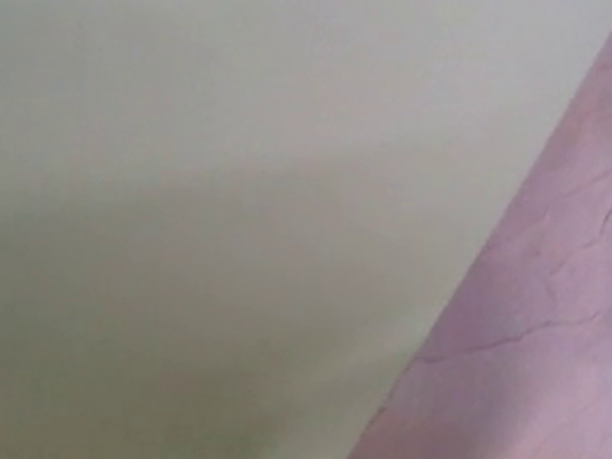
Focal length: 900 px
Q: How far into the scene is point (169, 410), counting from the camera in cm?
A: Close to 12.4 cm.
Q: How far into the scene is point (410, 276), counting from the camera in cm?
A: Close to 16.9 cm.
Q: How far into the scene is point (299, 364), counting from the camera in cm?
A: Close to 14.6 cm.
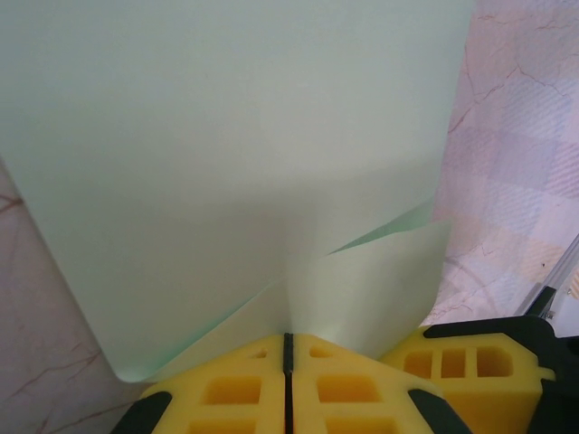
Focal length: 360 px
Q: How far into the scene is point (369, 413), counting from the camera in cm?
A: Close to 5.6 cm.
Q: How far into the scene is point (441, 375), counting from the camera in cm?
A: Close to 11.2 cm.
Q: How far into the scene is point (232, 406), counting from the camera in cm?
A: Close to 5.8 cm.
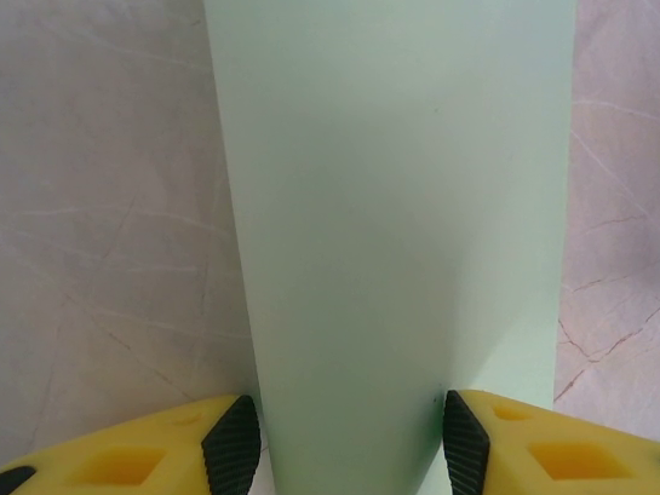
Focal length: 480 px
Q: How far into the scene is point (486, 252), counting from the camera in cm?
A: Close to 10.4 cm.
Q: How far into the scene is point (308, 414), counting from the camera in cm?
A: Close to 9.2 cm.
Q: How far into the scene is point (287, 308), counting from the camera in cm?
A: Close to 8.5 cm.
